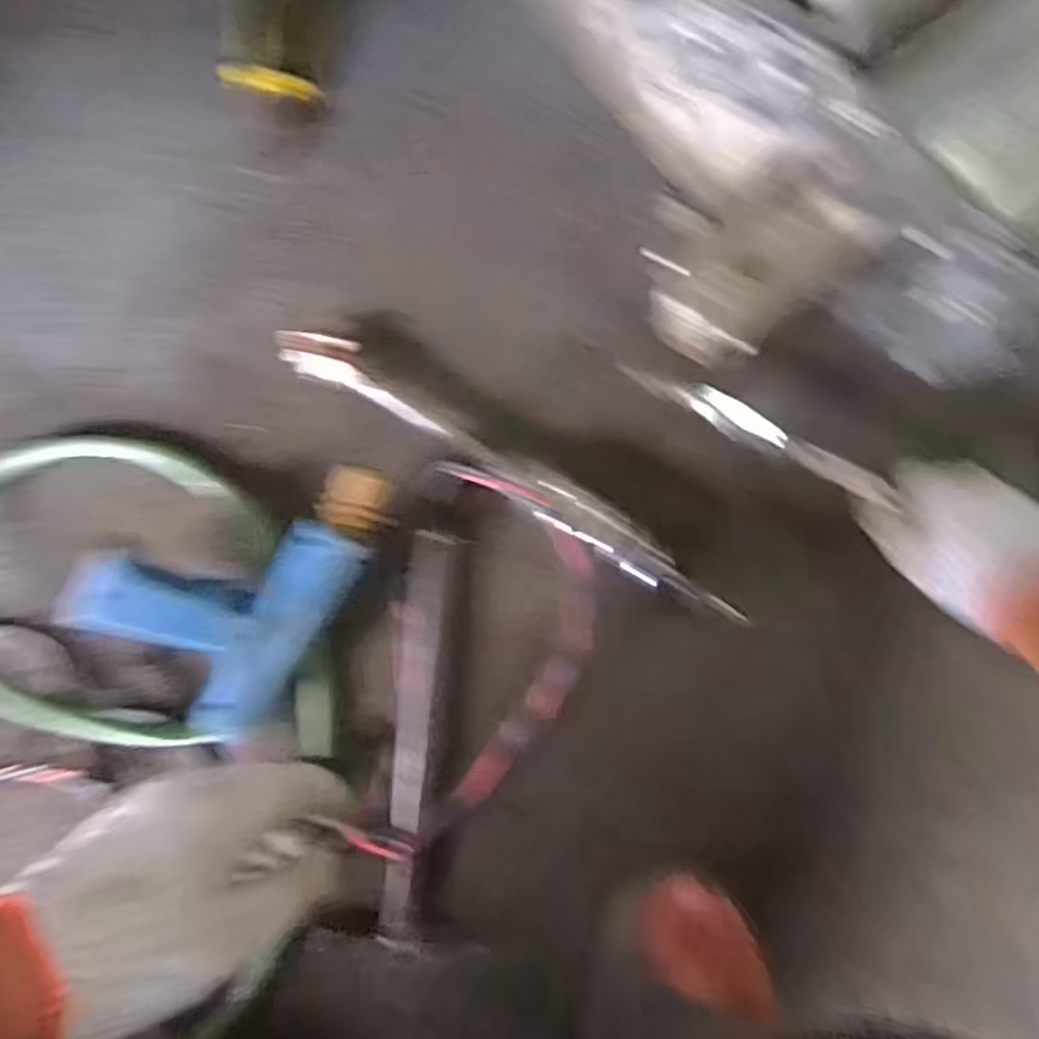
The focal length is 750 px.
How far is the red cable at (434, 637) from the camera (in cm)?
53.3
